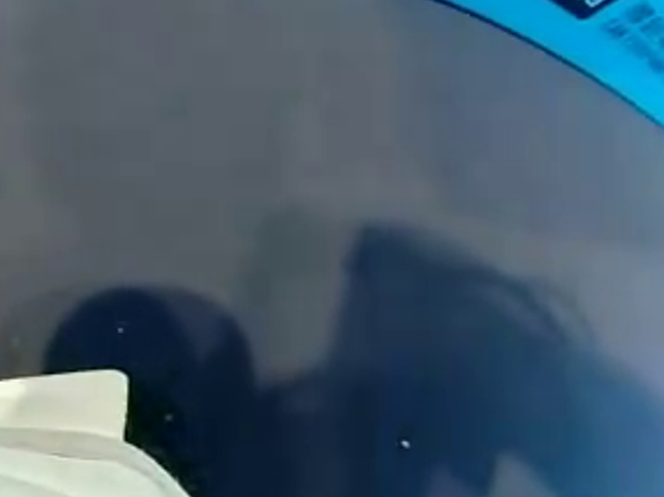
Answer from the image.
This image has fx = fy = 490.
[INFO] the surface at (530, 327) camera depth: 234 millimeters
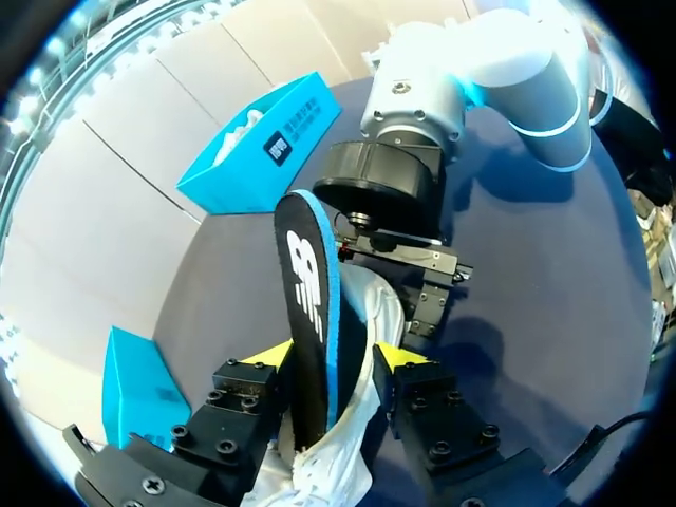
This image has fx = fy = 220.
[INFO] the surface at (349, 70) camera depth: 1765 millimeters
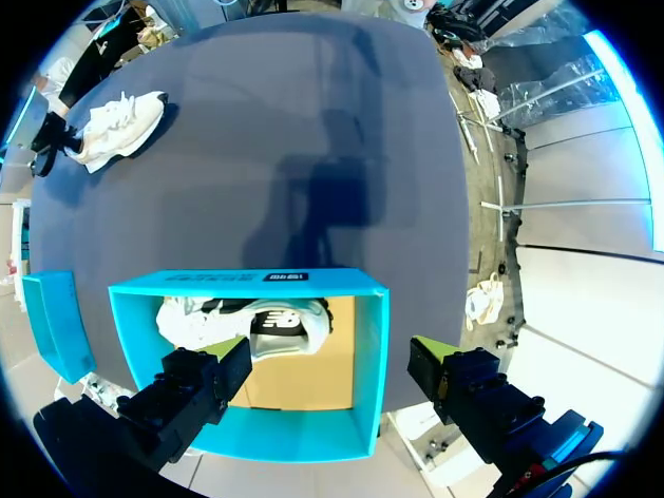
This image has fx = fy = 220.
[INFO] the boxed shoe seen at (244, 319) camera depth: 246 millimeters
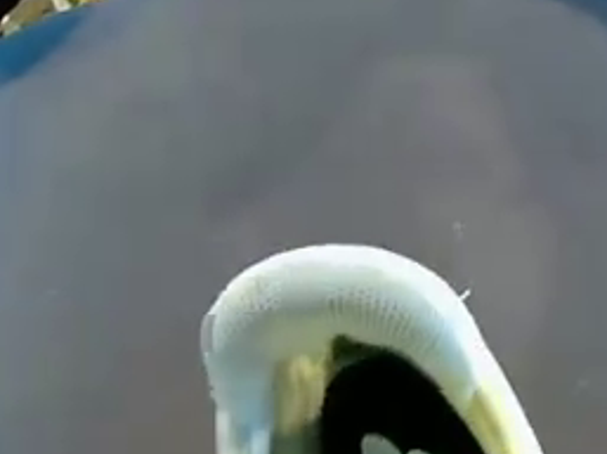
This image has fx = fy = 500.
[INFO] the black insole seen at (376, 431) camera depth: 106 millimeters
